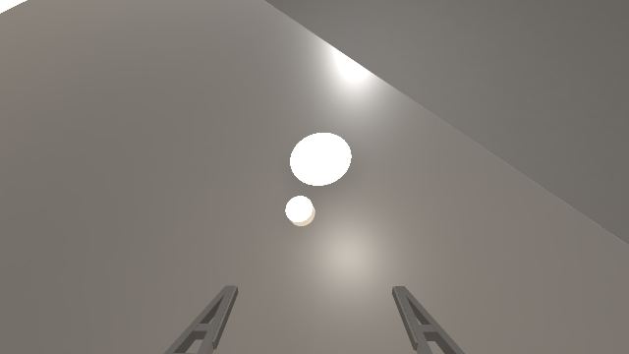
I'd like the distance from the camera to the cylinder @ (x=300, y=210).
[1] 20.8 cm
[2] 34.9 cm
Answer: [2]
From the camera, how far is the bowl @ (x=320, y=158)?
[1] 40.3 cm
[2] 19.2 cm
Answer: [1]
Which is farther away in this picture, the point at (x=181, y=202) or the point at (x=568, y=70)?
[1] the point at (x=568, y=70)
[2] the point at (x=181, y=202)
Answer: [1]
